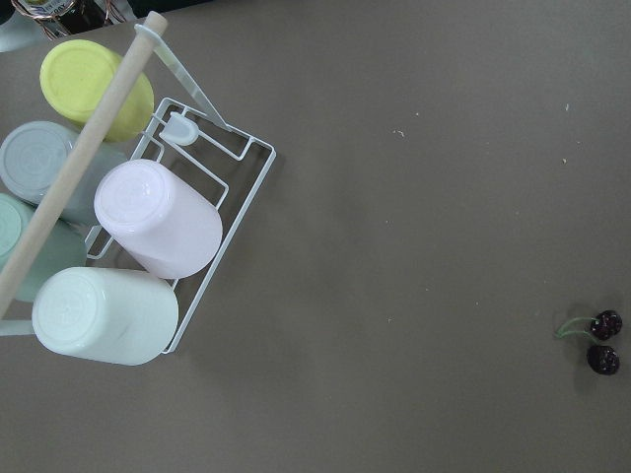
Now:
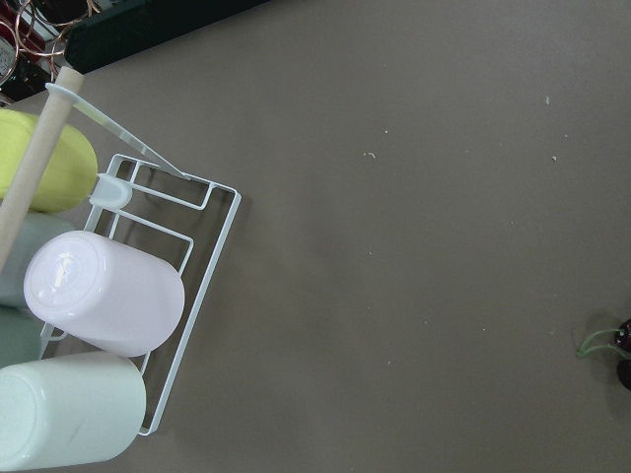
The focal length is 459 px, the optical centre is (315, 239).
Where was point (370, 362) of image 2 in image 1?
[372, 317]
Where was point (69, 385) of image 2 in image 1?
[123, 292]
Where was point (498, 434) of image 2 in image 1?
[475, 393]
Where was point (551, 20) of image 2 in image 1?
[583, 33]
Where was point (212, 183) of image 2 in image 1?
[252, 138]
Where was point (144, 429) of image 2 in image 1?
[166, 347]
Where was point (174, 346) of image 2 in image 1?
[199, 278]
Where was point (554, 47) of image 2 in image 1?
[581, 59]
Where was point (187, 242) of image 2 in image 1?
[223, 188]
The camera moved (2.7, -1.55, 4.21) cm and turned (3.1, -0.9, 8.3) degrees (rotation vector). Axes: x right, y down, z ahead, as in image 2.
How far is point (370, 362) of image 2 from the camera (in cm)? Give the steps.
In image 1: (372, 317)
Lens distortion: small
With the camera's turn undone = (372, 317) rotated by (-3.1, 0.9, -8.3) degrees = (393, 333)
Parallax in y = 333 - 362 = -29 px
Pixels from centre = 333 - 239 = 94 px
Depth = (focal length · move down - pixels from centre · move ahead) / parallax = (459 · (-1.55) - 94 · 4.21) / (-29) = (-711.45 - 395.74) / (-29) = -1107.19 / (-29) = 38.2 cm
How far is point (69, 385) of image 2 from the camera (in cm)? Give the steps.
In image 1: (123, 292)
Lens distortion: small
With the camera's turn undone = (123, 292) rotated by (-3.1, 0.9, -8.3) degrees = (141, 344)
Parallax in x = 141 - 69 = 72 px
Pixels from centre = 141 - 315 = -174 px
Depth = (focal length · move right - pixels from centre · move ahead) / parallax = (459 · 2.7 - (-174) · 4.21) / 72 = (1239.3 - (-732.54)) / 72 = 1971.84 / 72 = 27.4 cm
